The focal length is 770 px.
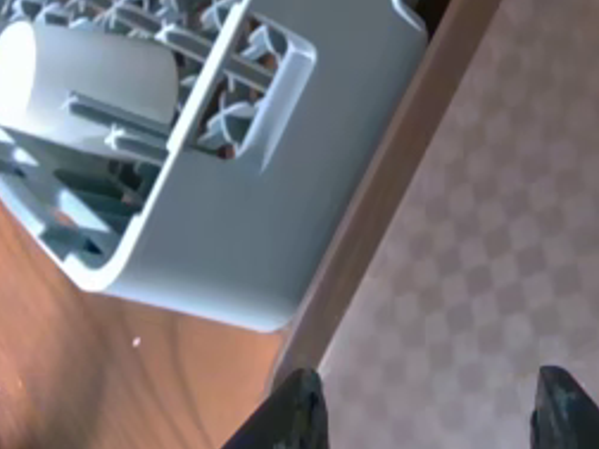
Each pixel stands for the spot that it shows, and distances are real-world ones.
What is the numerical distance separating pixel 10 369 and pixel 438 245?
1.164ft

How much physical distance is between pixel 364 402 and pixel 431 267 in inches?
2.59

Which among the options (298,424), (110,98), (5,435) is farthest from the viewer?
(5,435)

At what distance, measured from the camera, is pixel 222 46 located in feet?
1.02

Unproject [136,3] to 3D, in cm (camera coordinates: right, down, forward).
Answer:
(-10.8, -15.0, 53.2)

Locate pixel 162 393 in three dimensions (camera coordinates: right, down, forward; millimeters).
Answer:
(-72, 91, 447)

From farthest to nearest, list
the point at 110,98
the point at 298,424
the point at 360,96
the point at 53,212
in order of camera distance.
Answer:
the point at 110,98
the point at 53,212
the point at 360,96
the point at 298,424

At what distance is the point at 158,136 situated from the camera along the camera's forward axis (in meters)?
0.44

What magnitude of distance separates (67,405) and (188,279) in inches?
8.16

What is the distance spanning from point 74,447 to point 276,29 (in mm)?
297

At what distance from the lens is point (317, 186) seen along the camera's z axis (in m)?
0.36

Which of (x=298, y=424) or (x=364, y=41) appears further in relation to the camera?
(x=364, y=41)

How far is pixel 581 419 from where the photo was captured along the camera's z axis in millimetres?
78

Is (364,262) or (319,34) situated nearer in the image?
(319,34)

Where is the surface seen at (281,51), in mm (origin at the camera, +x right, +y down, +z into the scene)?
(-7, -76, 336)

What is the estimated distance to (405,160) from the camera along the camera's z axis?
0.35 meters

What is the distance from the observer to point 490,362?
30.4cm

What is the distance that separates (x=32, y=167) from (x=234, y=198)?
0.17m

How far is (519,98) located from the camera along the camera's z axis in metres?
0.32

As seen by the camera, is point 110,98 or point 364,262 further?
point 110,98

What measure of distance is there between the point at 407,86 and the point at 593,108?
99mm

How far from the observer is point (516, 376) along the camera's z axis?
295mm

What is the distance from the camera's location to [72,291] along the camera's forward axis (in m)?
0.54
